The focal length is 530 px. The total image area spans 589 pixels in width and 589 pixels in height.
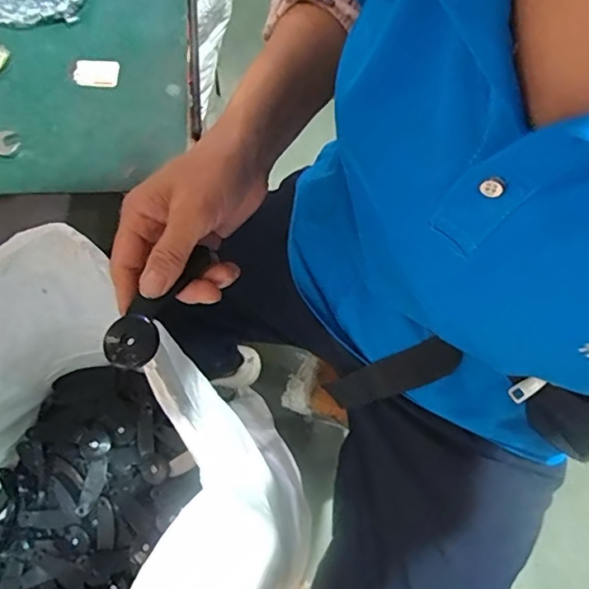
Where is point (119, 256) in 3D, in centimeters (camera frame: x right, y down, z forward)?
(-11.1, -2.4, 33.5)

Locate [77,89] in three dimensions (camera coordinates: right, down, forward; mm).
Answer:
(-215, -202, 521)

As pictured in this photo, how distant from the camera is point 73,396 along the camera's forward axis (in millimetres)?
626

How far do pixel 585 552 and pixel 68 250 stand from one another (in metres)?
1.13

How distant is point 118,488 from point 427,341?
0.38m

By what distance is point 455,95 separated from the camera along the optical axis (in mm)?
228

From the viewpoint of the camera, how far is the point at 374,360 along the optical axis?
0.45m

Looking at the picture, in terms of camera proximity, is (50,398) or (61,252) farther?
(50,398)

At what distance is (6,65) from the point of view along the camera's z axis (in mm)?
522

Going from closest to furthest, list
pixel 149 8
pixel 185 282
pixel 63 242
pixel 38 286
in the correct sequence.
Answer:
1. pixel 185 282
2. pixel 63 242
3. pixel 38 286
4. pixel 149 8

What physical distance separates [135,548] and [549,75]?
55.5 cm

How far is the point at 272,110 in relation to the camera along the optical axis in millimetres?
352

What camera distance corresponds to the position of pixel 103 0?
55.8cm

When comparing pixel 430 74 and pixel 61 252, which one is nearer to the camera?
pixel 430 74

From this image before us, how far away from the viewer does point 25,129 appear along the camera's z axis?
19.63 inches

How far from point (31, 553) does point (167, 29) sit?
57.8 centimetres

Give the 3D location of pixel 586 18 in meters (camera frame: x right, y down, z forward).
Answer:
(0.091, -0.087, 0.166)

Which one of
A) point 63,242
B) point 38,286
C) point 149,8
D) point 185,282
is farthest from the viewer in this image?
point 149,8

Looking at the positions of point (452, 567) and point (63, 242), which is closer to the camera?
point (63, 242)

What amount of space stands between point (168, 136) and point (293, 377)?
0.983 ft

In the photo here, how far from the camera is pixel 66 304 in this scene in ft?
1.59

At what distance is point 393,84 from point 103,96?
36.9cm

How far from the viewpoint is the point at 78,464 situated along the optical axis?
0.59 meters
